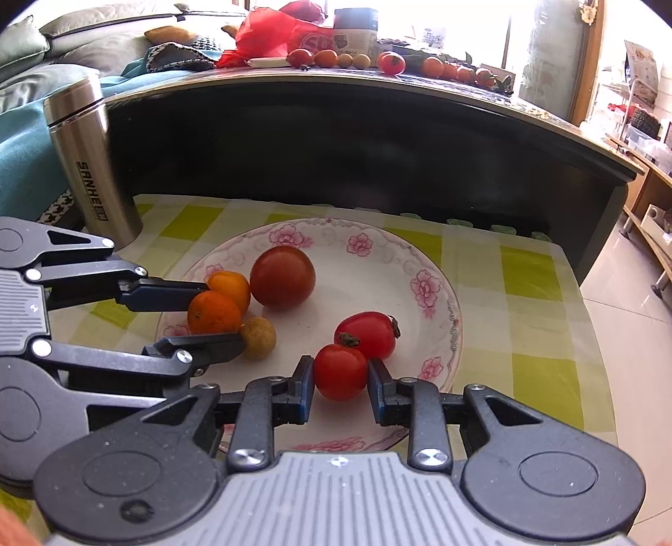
the spot at pixel (336, 297) distance from lens (m) ... 0.216
the spot at pixel (381, 35) or the spot at pixel (290, 334) farther away ... spot at pixel (381, 35)
closer: the spot at pixel (559, 405) or the spot at pixel (436, 395) ... spot at pixel (436, 395)
estimated depth of the spot at pixel (154, 85) (m) ... 0.290
the spot at pixel (271, 162) observed depth (m) ... 0.287
the spot at pixel (290, 334) → the spot at pixel (154, 85) length (m) ... 0.374
